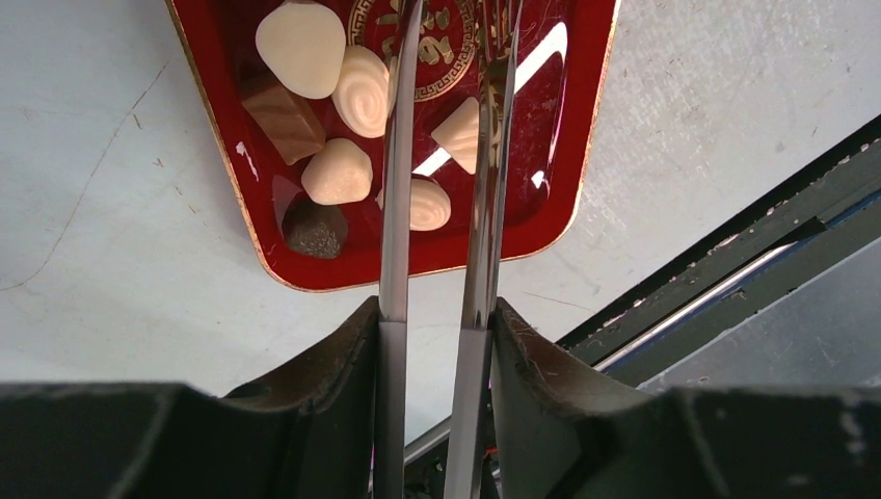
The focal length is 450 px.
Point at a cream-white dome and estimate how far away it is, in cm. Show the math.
Position in the image: (337, 172)
Edges: (315, 202), (363, 151)
Size in the image = √((363 - 315)² + (202 - 151)²) = 70 px
Actual size ≈ 3.2 cm
Distance = focal length × actual size / size in the image = 450 × 3.2 / 70 = 20.6 cm
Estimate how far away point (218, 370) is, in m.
0.291
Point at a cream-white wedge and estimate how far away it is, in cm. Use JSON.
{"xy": [458, 129], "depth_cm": 20.6}
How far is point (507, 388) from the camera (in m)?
0.101
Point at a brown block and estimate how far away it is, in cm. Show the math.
Position in the image: (283, 116)
Edges: (262, 130), (304, 98)
Size in the image = √((304 - 262)² + (130 - 98)²) = 53 px
Actual size ≈ 2.2 cm
Distance = focal length × actual size / size in the image = 450 × 2.2 / 53 = 18.7 cm
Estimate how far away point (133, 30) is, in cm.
16.5
